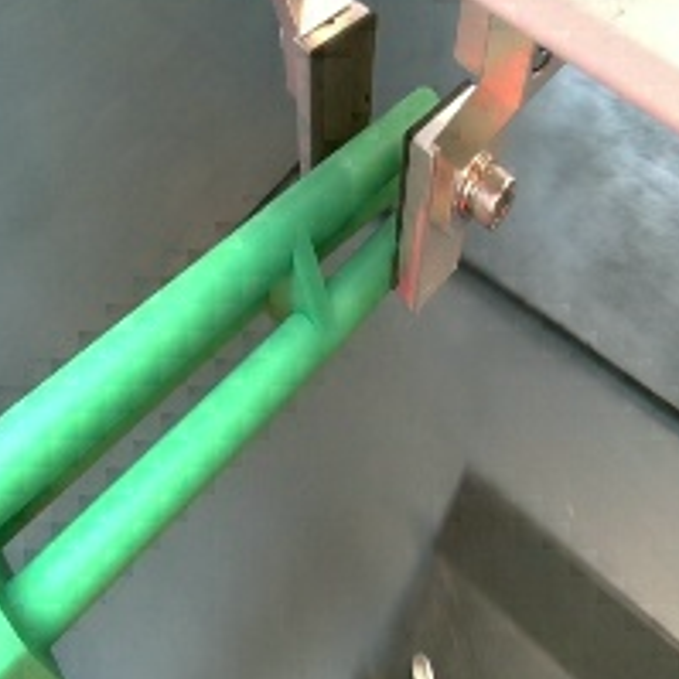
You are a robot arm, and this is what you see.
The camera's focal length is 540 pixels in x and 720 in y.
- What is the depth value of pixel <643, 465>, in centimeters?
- about 31.9 cm
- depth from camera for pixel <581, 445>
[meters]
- about 0.324 m
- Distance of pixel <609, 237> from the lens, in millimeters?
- about 338 mm
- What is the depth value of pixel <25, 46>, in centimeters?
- about 30.1 cm
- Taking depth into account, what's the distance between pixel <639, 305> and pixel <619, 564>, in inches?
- about 4.8 in
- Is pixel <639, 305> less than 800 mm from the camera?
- yes
